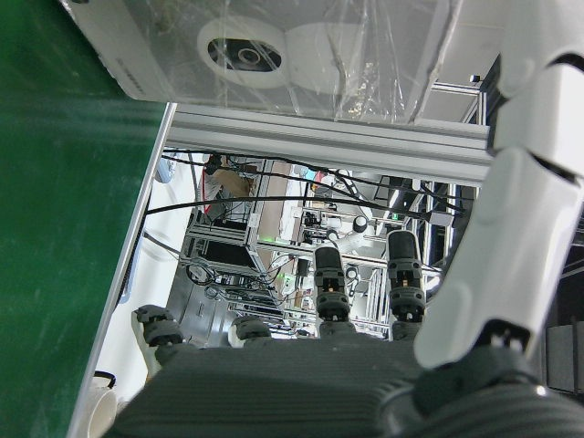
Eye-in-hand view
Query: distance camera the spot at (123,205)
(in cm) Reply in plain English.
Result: 26.7 cm from the camera.
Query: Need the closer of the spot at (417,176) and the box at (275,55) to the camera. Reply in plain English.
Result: The nearer one is the box at (275,55).
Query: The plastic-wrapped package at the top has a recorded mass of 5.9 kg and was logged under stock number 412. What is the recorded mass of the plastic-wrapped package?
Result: 5.9 kg
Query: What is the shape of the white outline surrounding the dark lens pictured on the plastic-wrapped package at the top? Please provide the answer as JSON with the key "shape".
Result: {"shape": "oval"}
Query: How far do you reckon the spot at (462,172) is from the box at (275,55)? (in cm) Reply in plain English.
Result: Close to 32.9 cm.
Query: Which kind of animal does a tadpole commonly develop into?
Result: A tadpole commonly develops into a frog or a toad.
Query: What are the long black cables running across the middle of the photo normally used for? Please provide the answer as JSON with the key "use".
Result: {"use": "carrying electrical power or data"}
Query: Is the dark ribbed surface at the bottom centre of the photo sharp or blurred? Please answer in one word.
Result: Blurred
